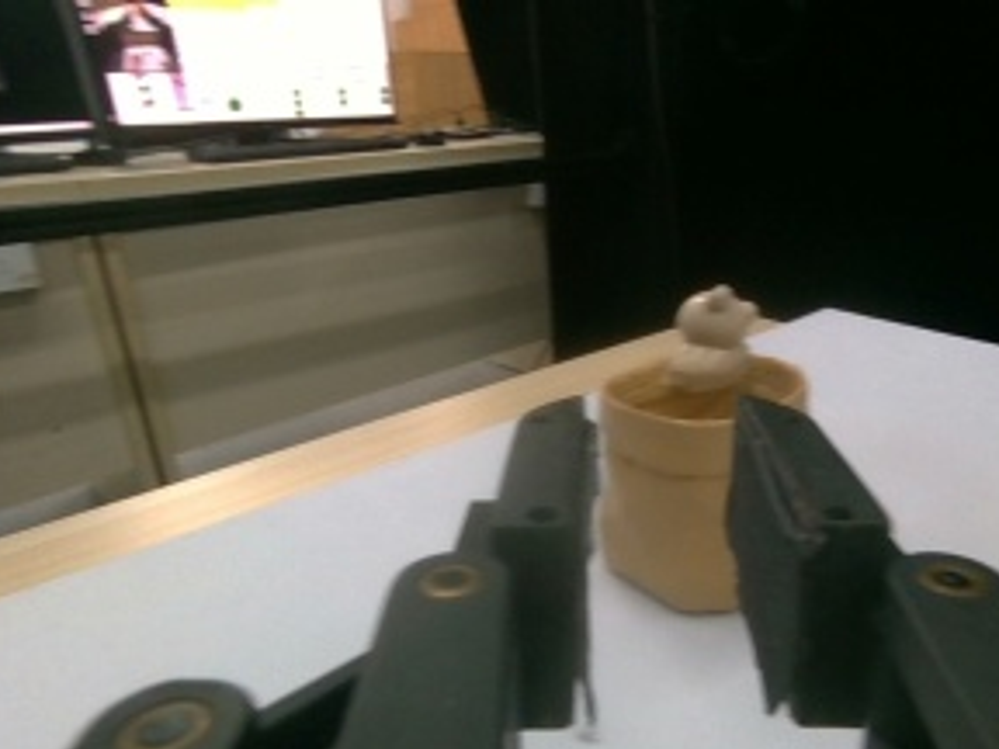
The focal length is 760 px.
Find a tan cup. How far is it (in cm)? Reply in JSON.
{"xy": [664, 424], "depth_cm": 24.2}
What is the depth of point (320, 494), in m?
0.36
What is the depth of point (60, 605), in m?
0.28
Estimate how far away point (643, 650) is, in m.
0.26
